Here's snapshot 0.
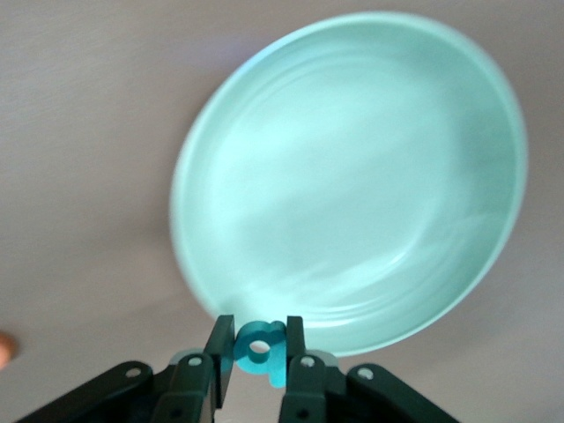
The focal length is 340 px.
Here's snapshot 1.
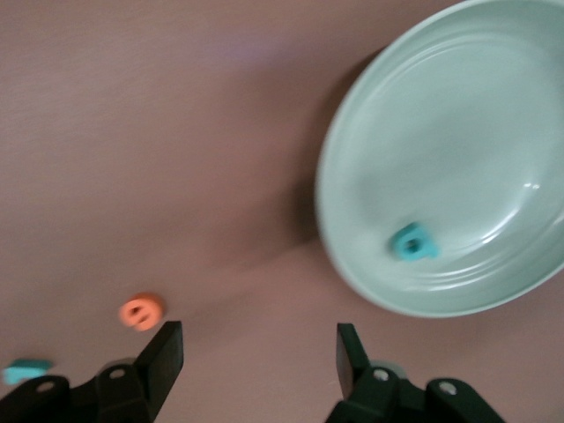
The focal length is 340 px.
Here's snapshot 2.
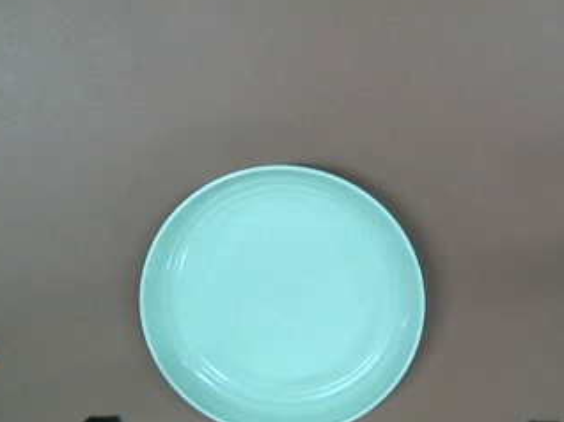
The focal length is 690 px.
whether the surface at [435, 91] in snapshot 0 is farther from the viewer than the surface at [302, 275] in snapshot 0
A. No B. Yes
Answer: A
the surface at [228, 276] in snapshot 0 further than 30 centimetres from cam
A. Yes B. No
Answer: B
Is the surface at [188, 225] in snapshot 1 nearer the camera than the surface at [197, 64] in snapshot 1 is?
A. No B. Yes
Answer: A
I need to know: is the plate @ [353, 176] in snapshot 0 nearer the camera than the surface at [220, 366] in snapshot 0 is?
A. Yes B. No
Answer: B
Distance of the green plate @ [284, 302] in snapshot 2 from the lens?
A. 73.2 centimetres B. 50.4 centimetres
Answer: B
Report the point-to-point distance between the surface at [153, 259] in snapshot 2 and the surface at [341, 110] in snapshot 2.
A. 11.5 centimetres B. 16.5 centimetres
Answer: B
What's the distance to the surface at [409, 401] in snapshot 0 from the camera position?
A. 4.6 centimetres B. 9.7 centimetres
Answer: B
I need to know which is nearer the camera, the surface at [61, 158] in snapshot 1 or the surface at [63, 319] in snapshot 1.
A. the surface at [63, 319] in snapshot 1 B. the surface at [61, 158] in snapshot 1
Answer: B
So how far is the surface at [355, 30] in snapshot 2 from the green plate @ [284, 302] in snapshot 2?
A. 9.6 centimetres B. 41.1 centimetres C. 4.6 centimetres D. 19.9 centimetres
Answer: D
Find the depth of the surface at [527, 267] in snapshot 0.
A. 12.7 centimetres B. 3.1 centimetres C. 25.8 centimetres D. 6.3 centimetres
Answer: C
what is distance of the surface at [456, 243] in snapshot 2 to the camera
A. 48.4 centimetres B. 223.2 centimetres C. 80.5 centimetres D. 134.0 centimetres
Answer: A
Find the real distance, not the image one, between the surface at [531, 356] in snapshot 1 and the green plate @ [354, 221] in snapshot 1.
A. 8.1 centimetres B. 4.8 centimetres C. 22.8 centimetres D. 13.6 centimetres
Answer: C
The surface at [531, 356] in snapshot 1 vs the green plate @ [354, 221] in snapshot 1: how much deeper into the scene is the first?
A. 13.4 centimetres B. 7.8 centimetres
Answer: B
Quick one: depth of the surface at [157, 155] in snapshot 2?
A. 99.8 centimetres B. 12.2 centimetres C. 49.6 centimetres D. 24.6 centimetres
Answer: C
